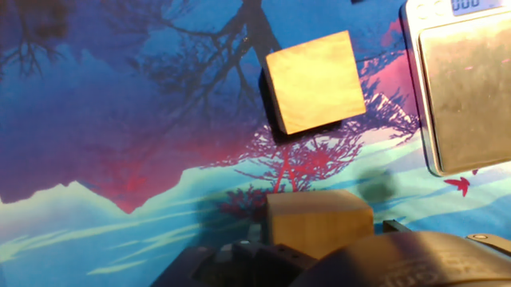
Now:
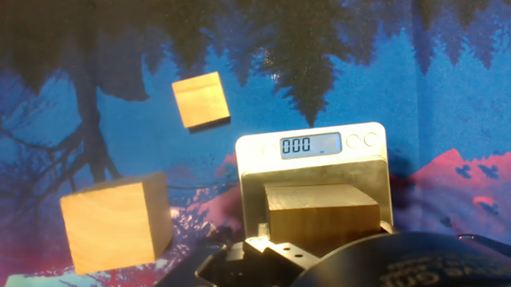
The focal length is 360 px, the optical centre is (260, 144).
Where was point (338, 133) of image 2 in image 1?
out of view
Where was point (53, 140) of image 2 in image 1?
[216, 26]
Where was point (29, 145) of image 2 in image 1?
[193, 33]
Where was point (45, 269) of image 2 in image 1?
[220, 159]
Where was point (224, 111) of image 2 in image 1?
out of view
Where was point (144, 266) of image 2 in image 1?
[316, 147]
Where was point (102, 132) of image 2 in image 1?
[264, 12]
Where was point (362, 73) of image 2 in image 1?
out of view
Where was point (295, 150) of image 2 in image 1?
[465, 6]
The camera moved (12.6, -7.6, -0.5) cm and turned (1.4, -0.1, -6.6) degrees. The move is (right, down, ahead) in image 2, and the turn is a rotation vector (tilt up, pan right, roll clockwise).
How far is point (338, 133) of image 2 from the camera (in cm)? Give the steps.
In image 1: out of view, so can't triangulate
Depth: about 25.7 cm
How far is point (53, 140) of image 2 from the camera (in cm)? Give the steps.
In image 1: (216, 26)
Lens distortion: small
Corrected for the turn = (216, 26) rotated by (-1.4, 0.1, 6.6) degrees = (230, 31)
Parallax in x = 230 - 53 = 177 px
Pixels from centre = 230 - 260 = -30 px
Depth = (focal length * move right - pixels from centre * move ahead) / parallax = (360 * 12.6 - (-30) * (-0.5)) / 177 = (4536 - 15) / 177 = 4521 / 177 = 25.5 cm
